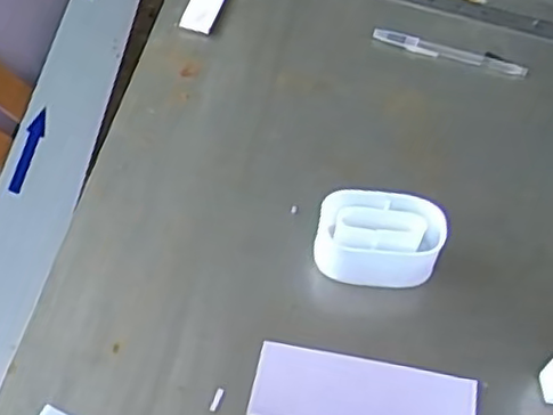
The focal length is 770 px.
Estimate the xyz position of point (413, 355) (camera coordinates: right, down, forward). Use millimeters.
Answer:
(90, 97, 507)

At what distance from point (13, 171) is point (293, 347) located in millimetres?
1079

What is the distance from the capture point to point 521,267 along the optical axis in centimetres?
57.4

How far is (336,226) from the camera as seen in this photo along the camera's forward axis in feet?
1.708

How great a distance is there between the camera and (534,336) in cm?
53.1

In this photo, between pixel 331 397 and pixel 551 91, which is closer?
pixel 331 397

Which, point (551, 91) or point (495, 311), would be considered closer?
point (495, 311)

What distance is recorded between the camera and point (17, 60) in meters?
1.702

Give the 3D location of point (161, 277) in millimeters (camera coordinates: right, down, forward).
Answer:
(-82, 50, 545)

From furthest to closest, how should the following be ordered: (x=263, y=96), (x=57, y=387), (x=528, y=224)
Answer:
(x=263, y=96), (x=528, y=224), (x=57, y=387)

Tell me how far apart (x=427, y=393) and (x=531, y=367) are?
0.075 m

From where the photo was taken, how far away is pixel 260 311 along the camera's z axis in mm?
524

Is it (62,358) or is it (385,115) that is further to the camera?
(385,115)

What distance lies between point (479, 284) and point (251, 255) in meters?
0.167

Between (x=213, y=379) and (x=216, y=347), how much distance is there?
0.023 m

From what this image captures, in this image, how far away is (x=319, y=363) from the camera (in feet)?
1.631

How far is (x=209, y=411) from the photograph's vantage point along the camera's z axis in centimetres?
47.5

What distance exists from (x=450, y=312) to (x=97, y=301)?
246 mm

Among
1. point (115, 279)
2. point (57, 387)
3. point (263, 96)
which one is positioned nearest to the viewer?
point (57, 387)

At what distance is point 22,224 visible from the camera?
1490 millimetres

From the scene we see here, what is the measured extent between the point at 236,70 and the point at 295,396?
0.307 m

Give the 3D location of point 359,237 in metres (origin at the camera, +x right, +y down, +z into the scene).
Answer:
(0.056, 0.020, 0.514)

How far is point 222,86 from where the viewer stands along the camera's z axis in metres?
0.656
